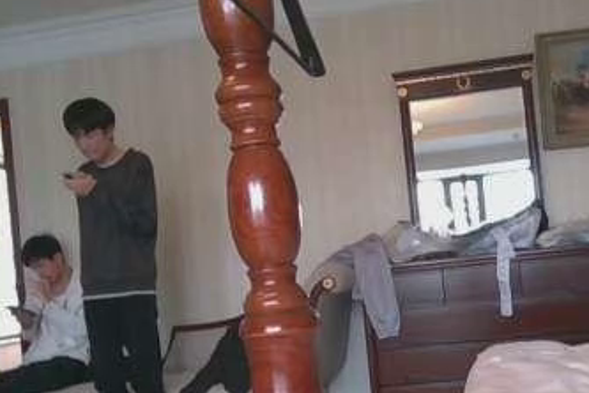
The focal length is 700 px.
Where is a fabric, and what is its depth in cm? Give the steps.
Pixel: (119, 209)
Opposite edges: (114, 164), (121, 293)
Size in the image = √((121 - 114)² + (293 - 164)²) = 129 px
Actual size ≈ 55.6 cm
Distance from the camera = focal length × actual size / size in the image = 700 × 55.6 / 129 = 301.7 cm
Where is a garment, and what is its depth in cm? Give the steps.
Pixel: (119, 321)
Opposite edges: (94, 379), (160, 373)
Size in the image = √((160 - 94)² + (379 - 373)²) = 66 px
Actual size ≈ 28.0 cm
Distance from the camera = focal length × actual size / size in the image = 700 × 28.0 / 66 = 297.0 cm
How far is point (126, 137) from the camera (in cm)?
408.5
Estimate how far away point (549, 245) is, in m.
3.300
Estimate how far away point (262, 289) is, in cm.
76.0
